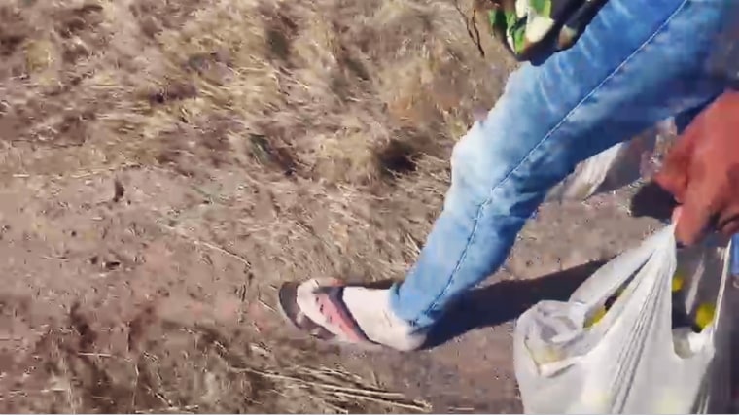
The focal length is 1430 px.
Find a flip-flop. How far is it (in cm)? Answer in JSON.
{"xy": [321, 311], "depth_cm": 264.1}
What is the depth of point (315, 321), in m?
2.640
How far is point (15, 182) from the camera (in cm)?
263.7
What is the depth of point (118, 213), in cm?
264.7
